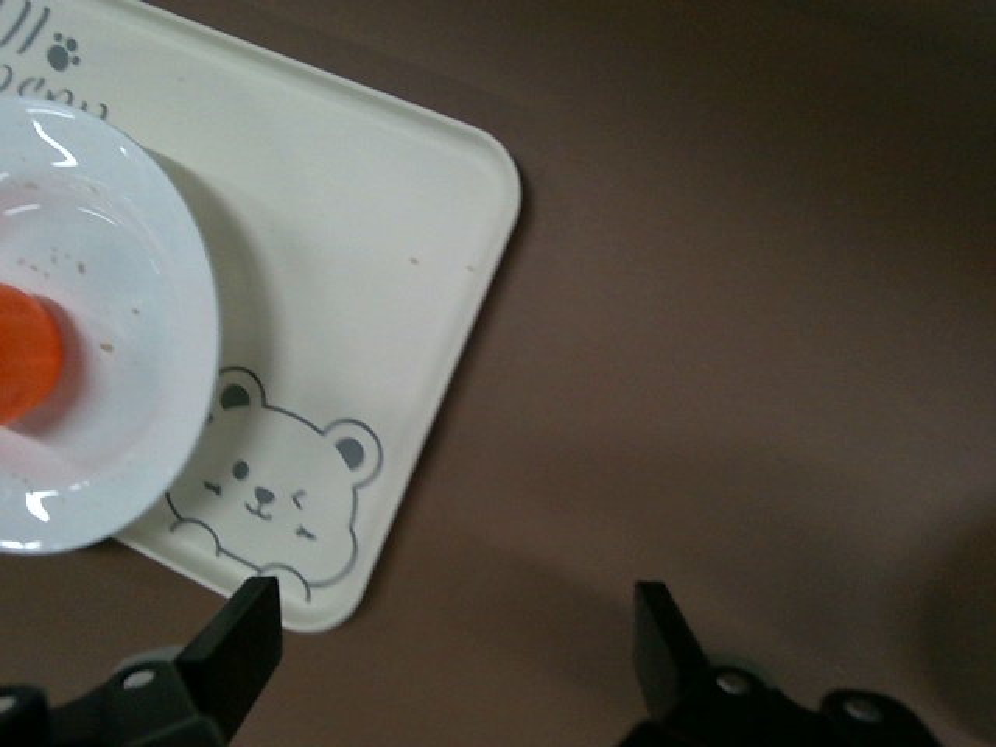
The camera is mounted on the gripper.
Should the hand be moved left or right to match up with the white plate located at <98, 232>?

Left

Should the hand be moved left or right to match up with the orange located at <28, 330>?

Left

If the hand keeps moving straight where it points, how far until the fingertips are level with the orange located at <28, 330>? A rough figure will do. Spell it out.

Sixteen centimetres

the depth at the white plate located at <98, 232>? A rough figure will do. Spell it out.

Thirty-two centimetres

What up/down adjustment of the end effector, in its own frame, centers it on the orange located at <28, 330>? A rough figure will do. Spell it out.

Seven centimetres up

